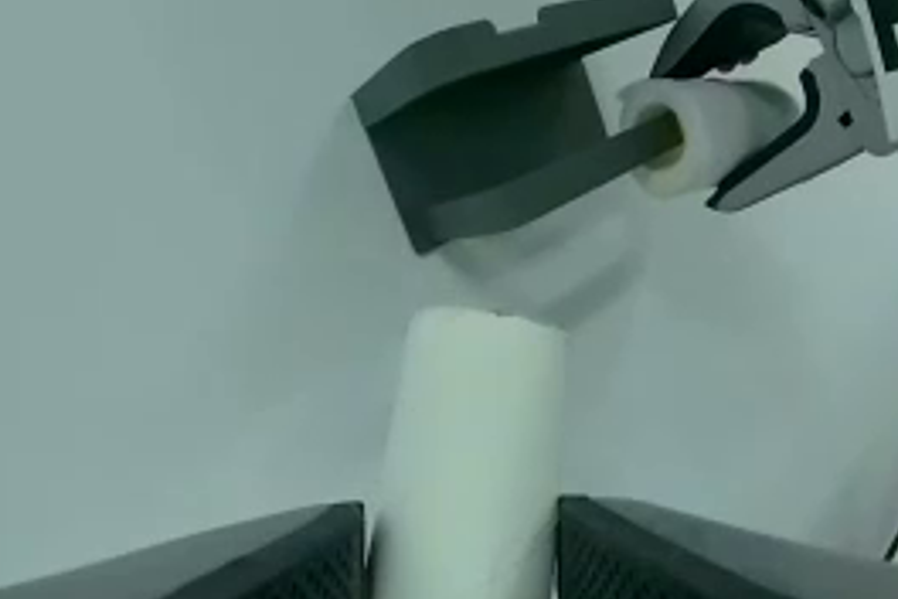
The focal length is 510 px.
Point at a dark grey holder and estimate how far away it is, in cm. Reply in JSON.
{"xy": [481, 127], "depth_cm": 31.4}
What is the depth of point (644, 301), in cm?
38.7
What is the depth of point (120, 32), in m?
0.218
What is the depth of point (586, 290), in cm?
35.9
